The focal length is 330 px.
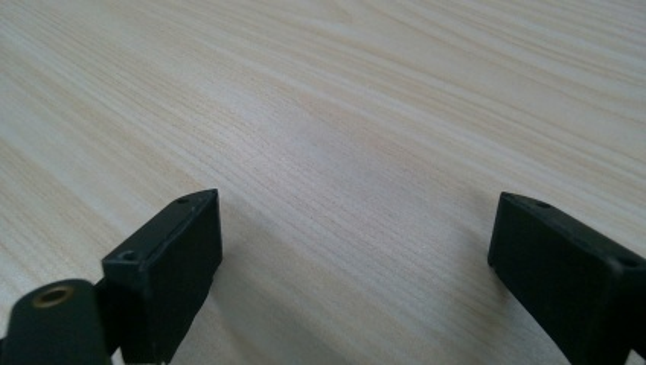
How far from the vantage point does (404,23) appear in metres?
0.156

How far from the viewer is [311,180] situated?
118 millimetres

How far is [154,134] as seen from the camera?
0.127 meters

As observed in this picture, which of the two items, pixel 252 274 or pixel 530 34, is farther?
pixel 530 34

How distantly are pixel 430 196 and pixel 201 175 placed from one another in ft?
0.266

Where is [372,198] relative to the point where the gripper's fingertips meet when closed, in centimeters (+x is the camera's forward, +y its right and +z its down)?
(0.2, 0.8, -0.1)

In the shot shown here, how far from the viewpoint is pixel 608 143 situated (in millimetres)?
124

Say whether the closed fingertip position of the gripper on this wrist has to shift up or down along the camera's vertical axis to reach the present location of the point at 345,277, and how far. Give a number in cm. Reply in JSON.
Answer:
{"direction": "down", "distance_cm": 2.3}

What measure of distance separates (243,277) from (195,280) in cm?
3.2

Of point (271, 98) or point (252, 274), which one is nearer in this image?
point (252, 274)

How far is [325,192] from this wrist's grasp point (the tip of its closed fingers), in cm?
0.9

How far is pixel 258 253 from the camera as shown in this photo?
0.106 m

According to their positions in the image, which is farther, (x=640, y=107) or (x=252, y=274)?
(x=640, y=107)

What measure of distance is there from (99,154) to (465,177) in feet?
0.443

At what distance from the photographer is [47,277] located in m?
0.102

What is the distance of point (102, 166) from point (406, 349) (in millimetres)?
120

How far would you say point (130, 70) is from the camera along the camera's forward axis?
0.470 ft

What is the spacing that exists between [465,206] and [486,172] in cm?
1.7

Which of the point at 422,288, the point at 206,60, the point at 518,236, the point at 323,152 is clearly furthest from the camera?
the point at 206,60

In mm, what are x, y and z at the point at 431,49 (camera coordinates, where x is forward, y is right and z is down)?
(148, 49, -60)

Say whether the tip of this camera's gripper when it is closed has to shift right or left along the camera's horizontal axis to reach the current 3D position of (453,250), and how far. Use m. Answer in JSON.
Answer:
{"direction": "right", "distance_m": 0.033}

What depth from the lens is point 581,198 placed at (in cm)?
11.3

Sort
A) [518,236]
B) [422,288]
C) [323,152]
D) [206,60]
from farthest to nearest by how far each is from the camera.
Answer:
[206,60]
[323,152]
[422,288]
[518,236]

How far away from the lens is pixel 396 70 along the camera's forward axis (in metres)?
0.142

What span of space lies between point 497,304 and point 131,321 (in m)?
0.095

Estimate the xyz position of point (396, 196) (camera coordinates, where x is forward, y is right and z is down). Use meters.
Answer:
(0.114, 0.026, 0.005)

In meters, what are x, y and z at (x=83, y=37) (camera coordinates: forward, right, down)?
(0.154, -0.112, -0.068)
